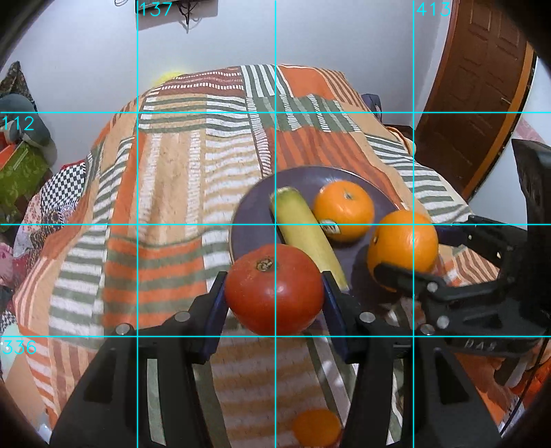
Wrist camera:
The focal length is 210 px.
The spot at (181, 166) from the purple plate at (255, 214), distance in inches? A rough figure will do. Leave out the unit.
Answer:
6
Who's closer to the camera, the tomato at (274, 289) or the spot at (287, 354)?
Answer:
tomato at (274, 289)
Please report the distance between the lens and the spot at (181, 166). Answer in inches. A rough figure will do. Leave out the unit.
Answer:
11
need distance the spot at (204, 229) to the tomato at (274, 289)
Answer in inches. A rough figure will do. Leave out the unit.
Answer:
6
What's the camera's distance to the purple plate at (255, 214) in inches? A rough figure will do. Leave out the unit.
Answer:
9
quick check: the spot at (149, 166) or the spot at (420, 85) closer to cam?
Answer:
spot at (149, 166)
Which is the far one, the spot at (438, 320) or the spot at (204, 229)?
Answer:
spot at (204, 229)
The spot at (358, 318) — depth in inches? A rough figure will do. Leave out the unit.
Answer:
3
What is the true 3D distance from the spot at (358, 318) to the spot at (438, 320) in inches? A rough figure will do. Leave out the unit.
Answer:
2
